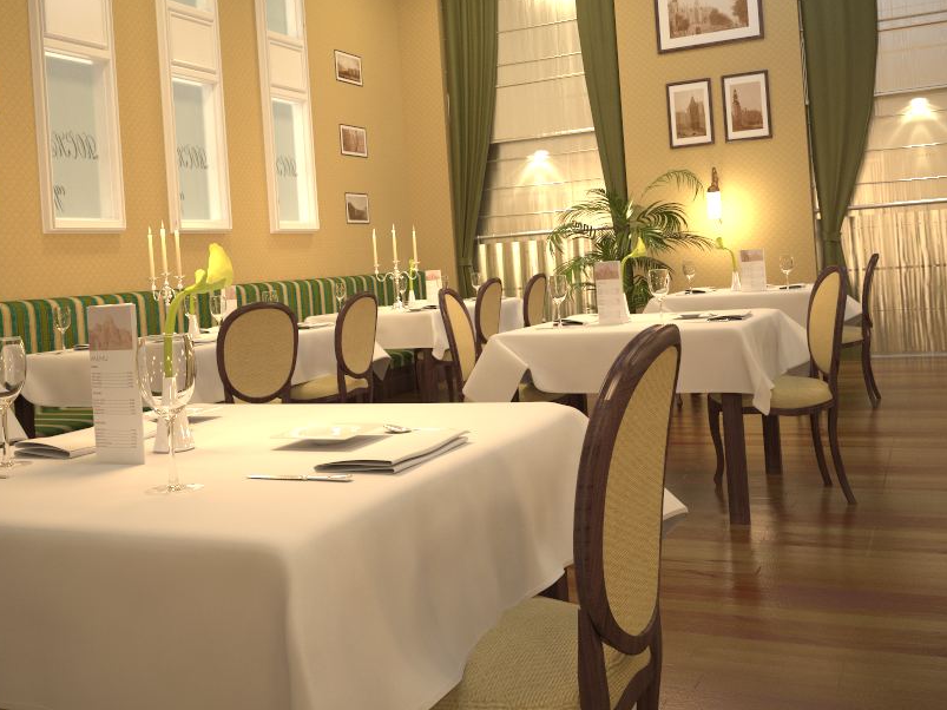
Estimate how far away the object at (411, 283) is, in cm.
817.4
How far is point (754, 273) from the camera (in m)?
6.833
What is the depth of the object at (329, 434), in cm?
188.2
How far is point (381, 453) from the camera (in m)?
1.692
